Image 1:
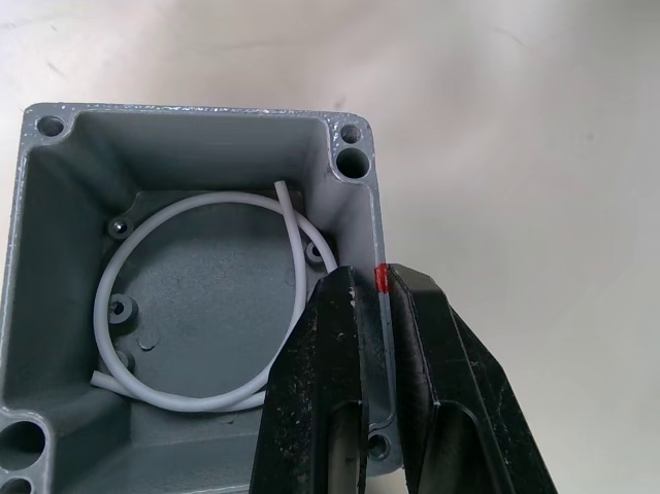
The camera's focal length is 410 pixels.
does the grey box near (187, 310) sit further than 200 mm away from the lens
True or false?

false

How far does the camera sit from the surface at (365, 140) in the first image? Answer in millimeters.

91

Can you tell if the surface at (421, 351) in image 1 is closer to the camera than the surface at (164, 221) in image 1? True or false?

true

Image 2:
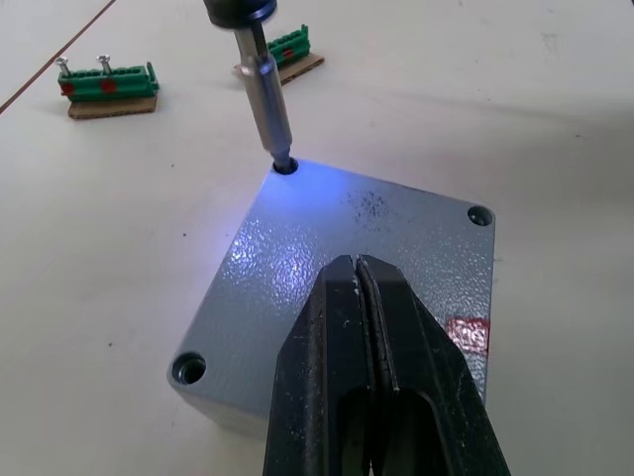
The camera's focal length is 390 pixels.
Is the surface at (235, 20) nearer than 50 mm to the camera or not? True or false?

false

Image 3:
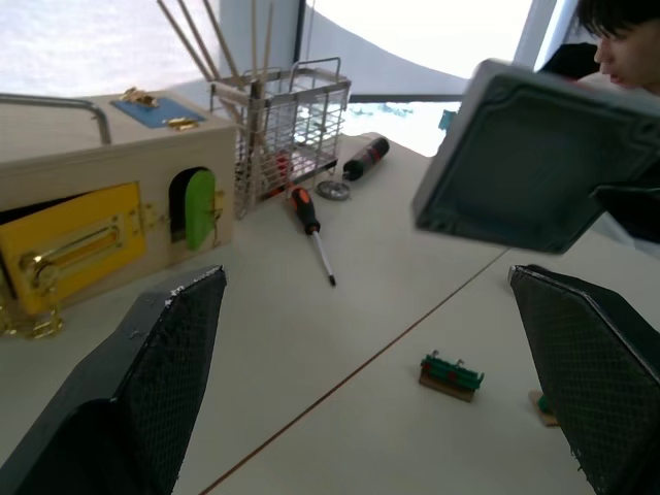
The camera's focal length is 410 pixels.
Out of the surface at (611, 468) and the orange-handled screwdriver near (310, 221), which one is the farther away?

orange-handled screwdriver near (310, 221)

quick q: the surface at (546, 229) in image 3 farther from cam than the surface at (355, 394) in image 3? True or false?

false

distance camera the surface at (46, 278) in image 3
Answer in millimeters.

297

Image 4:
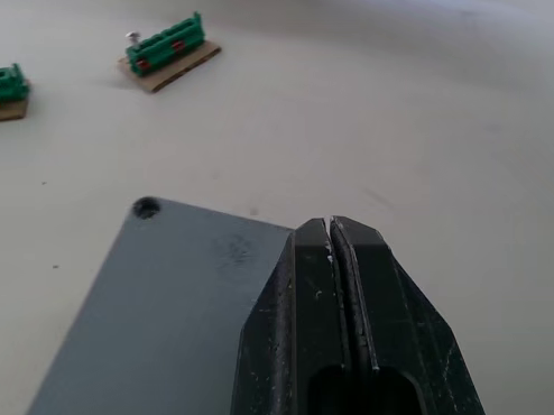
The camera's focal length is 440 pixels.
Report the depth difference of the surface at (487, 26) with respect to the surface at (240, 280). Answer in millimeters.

176

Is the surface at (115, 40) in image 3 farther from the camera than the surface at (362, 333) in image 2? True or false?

true

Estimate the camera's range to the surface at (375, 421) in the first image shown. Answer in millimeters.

78

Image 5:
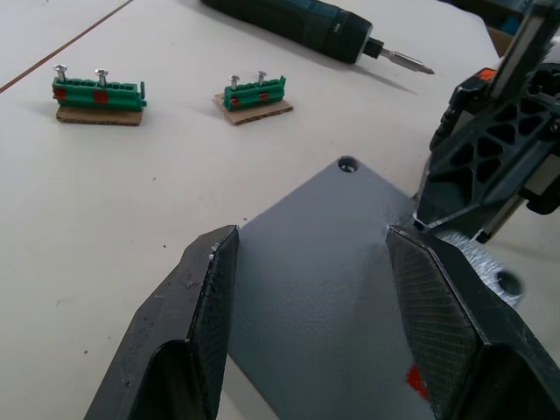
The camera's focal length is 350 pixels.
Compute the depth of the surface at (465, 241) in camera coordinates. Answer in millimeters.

109

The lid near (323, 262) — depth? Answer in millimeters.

100

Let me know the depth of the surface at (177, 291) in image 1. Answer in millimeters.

108

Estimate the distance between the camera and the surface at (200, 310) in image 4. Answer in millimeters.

115

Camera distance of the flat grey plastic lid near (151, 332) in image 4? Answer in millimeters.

112

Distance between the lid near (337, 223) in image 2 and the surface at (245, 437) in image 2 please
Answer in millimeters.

81

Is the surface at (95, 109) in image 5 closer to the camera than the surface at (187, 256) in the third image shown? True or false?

true

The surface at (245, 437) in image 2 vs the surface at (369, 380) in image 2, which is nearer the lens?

surface at (369, 380) in image 2

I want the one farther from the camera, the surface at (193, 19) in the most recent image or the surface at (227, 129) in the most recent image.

surface at (193, 19) in the most recent image

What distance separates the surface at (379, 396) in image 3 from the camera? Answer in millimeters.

318

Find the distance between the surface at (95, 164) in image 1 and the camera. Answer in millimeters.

92

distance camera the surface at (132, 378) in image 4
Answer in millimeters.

106

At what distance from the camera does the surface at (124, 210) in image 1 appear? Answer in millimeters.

110

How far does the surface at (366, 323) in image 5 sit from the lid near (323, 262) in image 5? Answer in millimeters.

20

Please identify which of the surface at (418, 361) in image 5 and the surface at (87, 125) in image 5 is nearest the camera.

surface at (418, 361) in image 5

